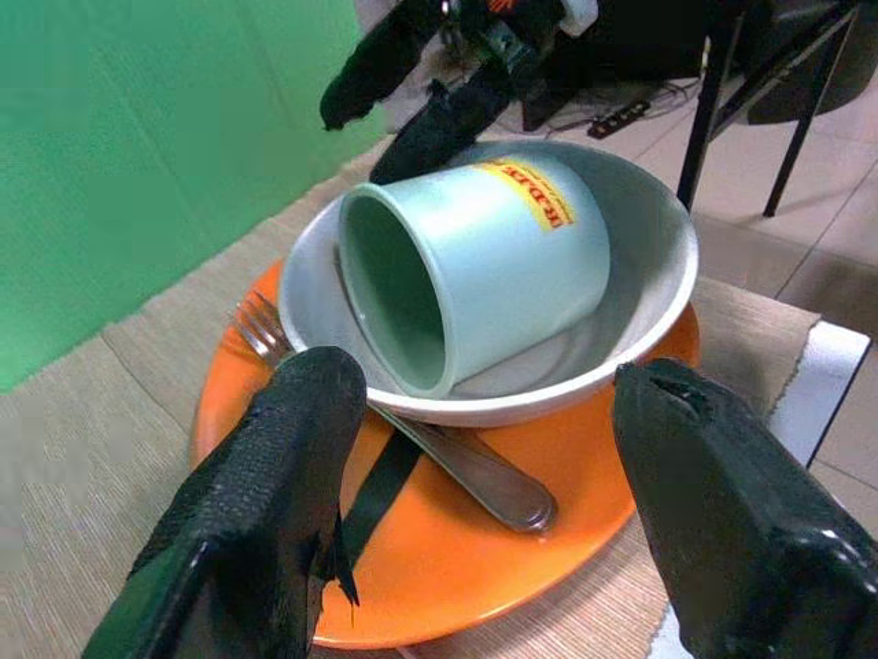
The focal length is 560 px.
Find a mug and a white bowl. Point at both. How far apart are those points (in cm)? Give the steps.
Mug: at (471, 261), depth ≈ 18.7 cm
White bowl: at (653, 246), depth ≈ 22.1 cm
Difference in the image plane ≈ 7.5 cm
Depth difference = 22.1 - 18.7 = 3.4 cm
Distance = √(difference in the image plane² + depth difference²) = √(7.5² + 3.4²) = 8.2 cm
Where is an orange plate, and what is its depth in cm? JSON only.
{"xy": [441, 569], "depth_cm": 19.7}
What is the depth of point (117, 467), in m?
0.269
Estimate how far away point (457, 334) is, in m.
0.189
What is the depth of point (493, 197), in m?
0.196
